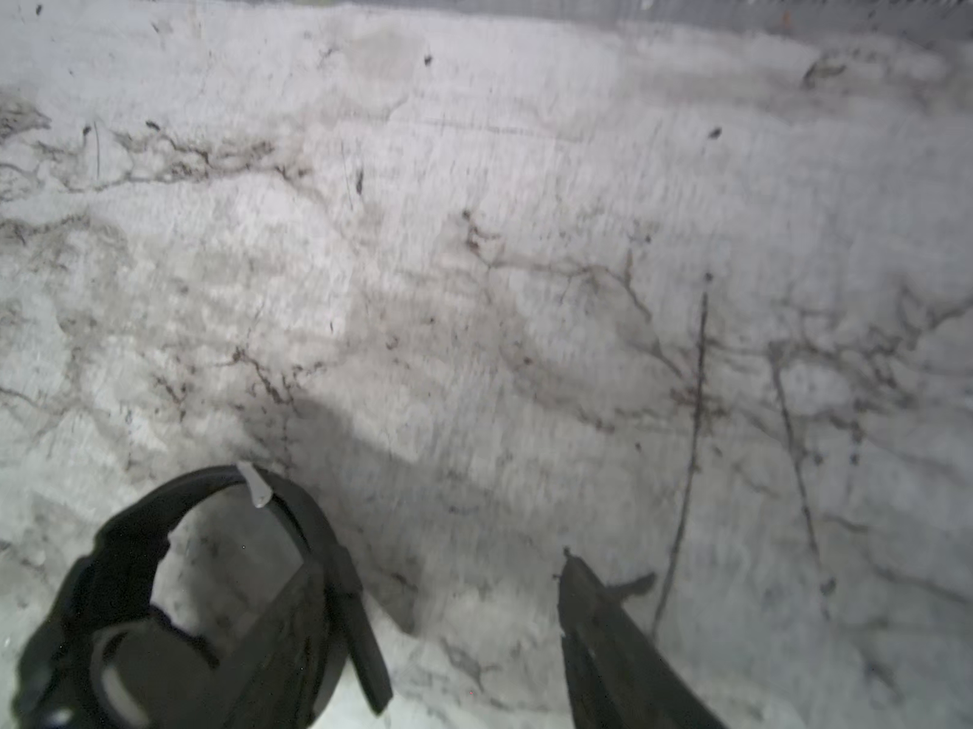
**Point the gripper at the black round-dialled wristwatch at column 112, row 669: going by the camera picture, up or down?**
down

**how far left or right do the fingers have to go to be in line with the black round-dialled wristwatch at column 112, row 669
I need it in centimetres.**
left: 7.6cm

